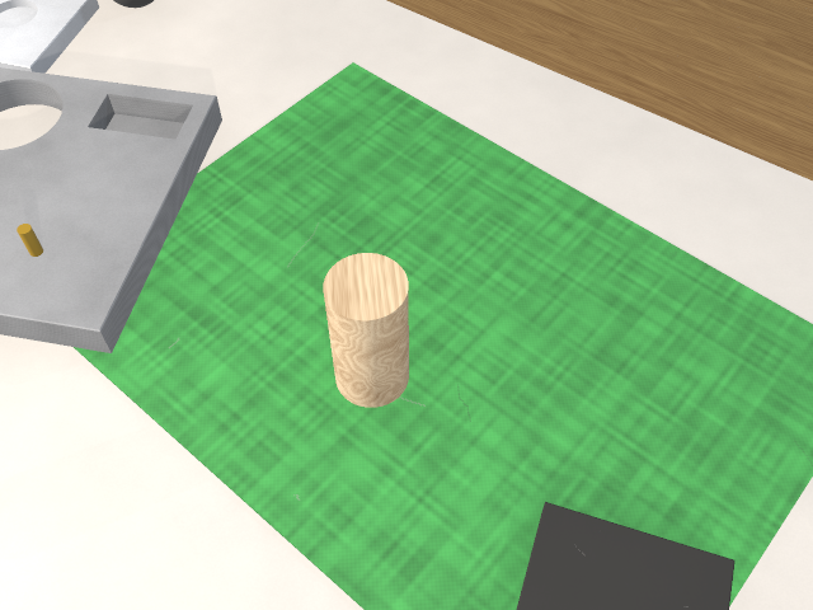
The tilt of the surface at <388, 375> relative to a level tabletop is 90 degrees.
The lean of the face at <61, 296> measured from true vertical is 90 degrees.
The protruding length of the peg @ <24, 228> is 14 mm.
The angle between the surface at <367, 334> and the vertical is 0 degrees.
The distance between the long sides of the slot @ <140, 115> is 24 mm.
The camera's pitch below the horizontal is 54 degrees.
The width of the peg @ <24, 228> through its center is 6 mm.
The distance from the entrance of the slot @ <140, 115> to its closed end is 12 mm.
